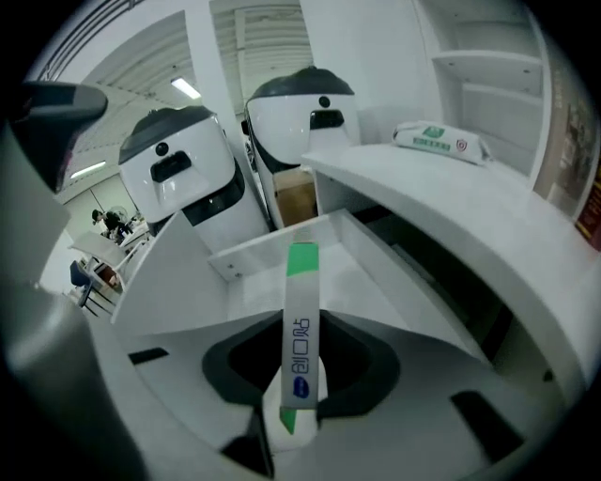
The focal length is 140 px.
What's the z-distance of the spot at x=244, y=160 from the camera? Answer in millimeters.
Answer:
I'd say 1014 millimeters.
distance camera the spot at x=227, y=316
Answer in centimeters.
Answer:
That's 23.9 centimeters.
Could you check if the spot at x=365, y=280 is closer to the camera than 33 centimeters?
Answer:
Yes.
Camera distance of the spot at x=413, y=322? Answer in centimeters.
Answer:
The depth is 15.0 centimeters.
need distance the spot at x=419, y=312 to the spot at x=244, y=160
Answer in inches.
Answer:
About 51.1 inches.
